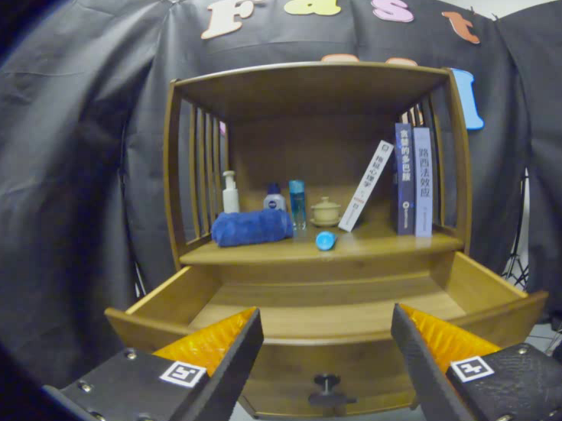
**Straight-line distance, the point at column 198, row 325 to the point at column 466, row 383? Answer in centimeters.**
44.0 cm

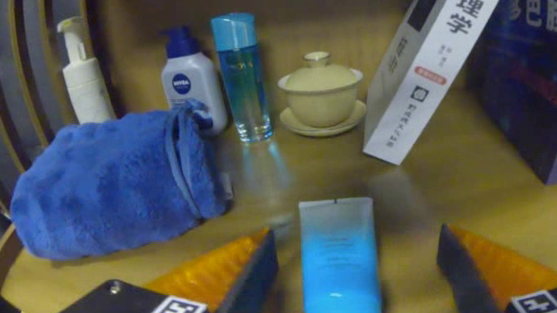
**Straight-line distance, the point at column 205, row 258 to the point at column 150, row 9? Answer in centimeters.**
33.4 cm

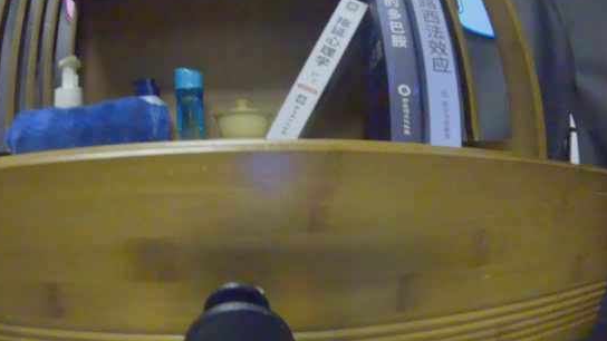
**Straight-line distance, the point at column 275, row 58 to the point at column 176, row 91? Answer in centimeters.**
19.3 cm

